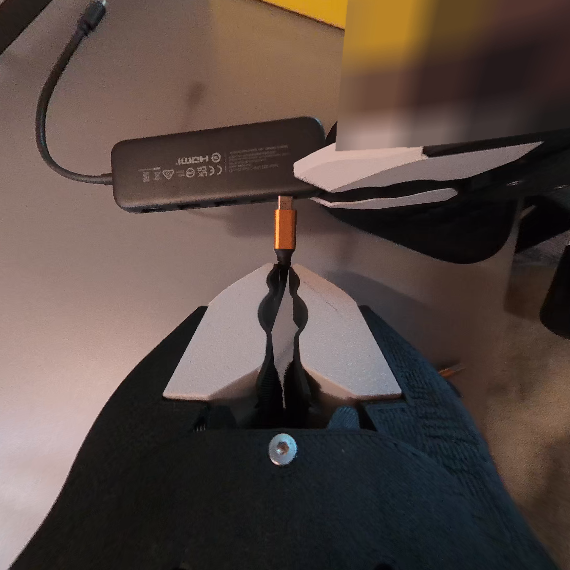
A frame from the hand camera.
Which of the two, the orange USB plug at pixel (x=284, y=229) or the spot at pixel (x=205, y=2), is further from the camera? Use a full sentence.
As for the orange USB plug at pixel (x=284, y=229) and the spot at pixel (x=205, y=2), the farther away is the spot at pixel (x=205, y=2).

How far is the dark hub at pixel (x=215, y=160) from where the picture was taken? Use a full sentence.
Along the camera's viewing axis, the dark hub at pixel (x=215, y=160) is 5.0 inches out.

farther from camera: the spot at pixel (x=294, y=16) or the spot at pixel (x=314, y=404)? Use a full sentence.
In terms of distance to the camera, between the spot at pixel (x=294, y=16) and the spot at pixel (x=314, y=404) the larger belongs to the spot at pixel (x=294, y=16).

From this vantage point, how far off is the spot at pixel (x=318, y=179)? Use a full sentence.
The distance between the lens and the spot at pixel (x=318, y=179) is 4.5 inches.

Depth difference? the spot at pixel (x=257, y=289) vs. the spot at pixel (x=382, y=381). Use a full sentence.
The spot at pixel (x=257, y=289) is farther from the camera than the spot at pixel (x=382, y=381) by 1.5 inches.

